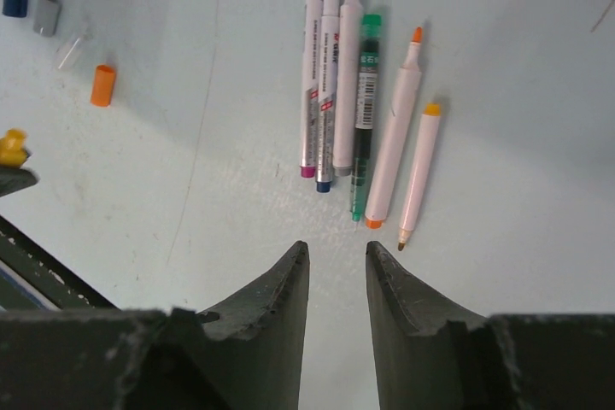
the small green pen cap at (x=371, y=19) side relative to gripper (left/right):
right
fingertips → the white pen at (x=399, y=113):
3 inches
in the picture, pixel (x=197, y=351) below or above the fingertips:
below
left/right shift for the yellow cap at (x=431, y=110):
right 2 inches
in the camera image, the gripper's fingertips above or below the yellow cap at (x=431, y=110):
below
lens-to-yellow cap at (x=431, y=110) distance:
8 inches
